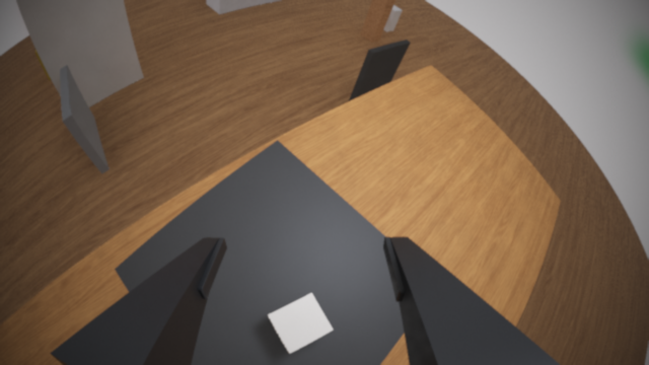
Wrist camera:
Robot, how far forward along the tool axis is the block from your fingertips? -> ~4 inches
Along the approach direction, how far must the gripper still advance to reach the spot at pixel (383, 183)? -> ~13 inches
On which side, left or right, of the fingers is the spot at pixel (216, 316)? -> left
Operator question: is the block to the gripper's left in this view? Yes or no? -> yes
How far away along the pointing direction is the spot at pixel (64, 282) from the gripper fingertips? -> ~3 inches
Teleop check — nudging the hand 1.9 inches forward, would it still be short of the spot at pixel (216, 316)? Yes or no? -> yes
